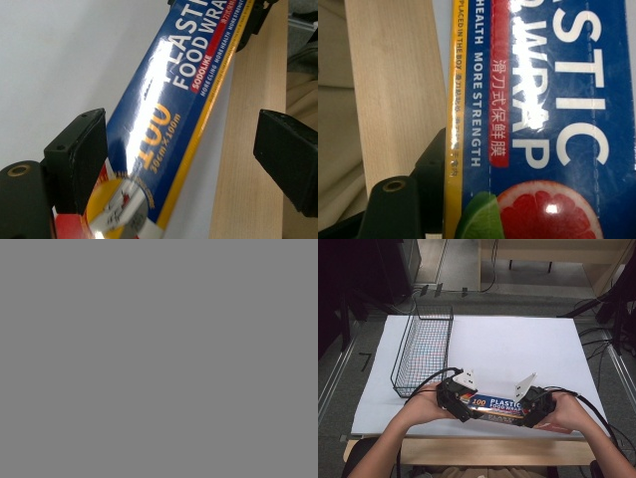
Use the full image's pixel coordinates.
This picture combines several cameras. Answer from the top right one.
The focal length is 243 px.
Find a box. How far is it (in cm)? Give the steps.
Pixel: (557, 111)
Opposite edges: (446, 133), (634, 133)
Size in pixels = 634 - 446 = 188 px
Physical size ≈ 4.8 cm
Distance from the camera = focal length · physical size / size in pixels = 243 · 4.8 / 188 = 6.2 cm
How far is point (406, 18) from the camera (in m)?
0.19
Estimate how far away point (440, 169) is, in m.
0.07
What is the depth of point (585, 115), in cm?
6.1
